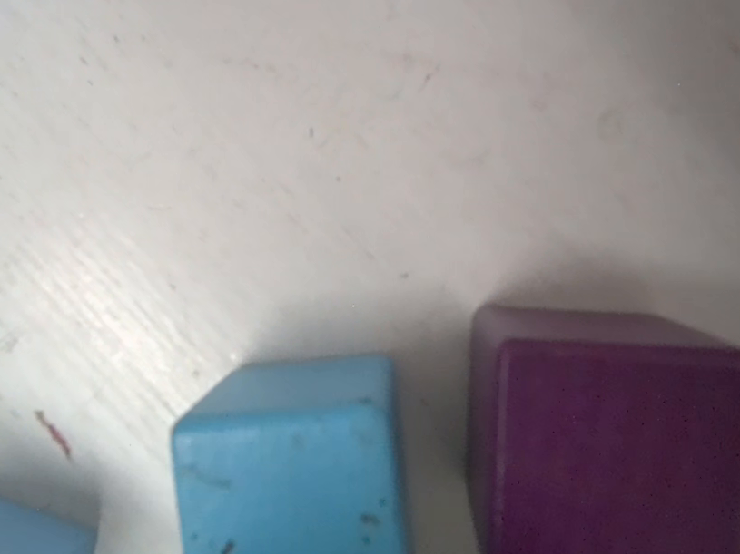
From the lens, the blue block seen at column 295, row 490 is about 8 centimetres away.
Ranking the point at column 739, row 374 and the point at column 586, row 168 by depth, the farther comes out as the point at column 586, row 168.
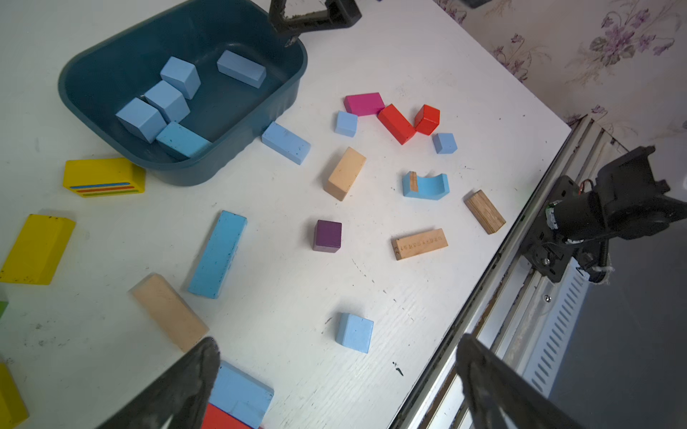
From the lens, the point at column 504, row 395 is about 7 centimetres away.
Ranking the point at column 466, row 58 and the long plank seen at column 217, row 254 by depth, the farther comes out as the point at column 466, row 58.
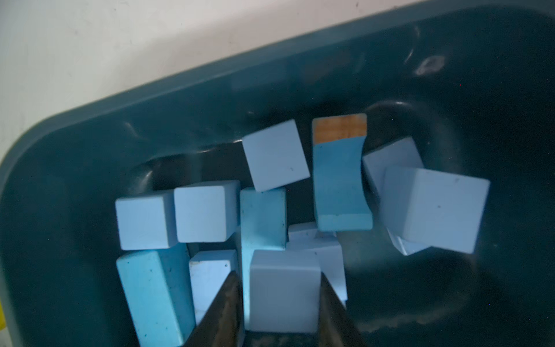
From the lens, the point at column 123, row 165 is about 12 centimetres away.
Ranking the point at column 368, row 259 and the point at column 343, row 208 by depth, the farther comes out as the point at column 368, row 259.
